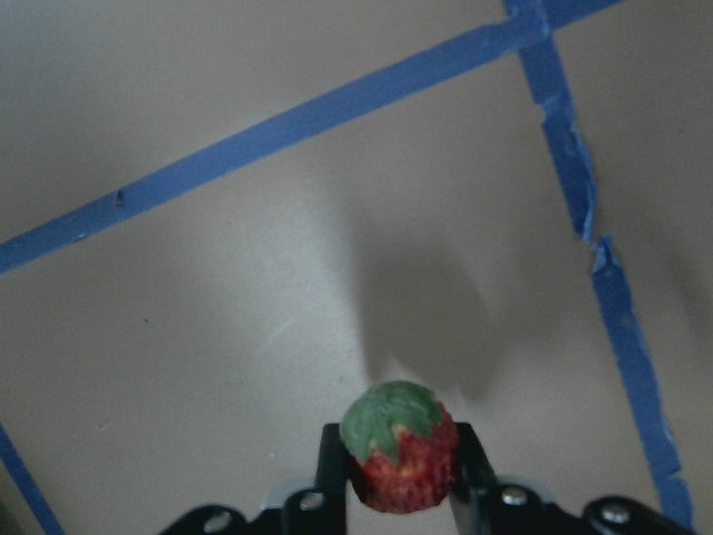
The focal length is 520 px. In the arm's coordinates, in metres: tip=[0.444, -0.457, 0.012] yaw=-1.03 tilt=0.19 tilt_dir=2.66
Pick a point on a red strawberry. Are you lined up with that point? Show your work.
Red strawberry: at (399, 434)
Spot straight below the gripper: (397, 455)
Gap right in the picture ≈ 0.003 m
Gap up in the picture ≈ 0.025 m
Picture right, in the arm's axes = (cos(yaw), sin(yaw)) = (cos(-1.03), sin(-1.03)) = (0.515, -0.857)
Picture up, in the arm's axes = (-sin(yaw), cos(yaw)) = (0.857, 0.515)
Move = gap right * picture right + gap up * picture up = 0.003 * (0.515, -0.857) + 0.025 * (0.857, 0.515) = (0.023, 0.010) m
Target = tip + move = (0.444, -0.457) + (0.023, 0.010) = (0.467, -0.447) m
Distance to move = sqrt(0.023^2 + 0.010^2) = 0.025 m
Lined up (within 0.02 m)? 0.025 >= 0.02, so no
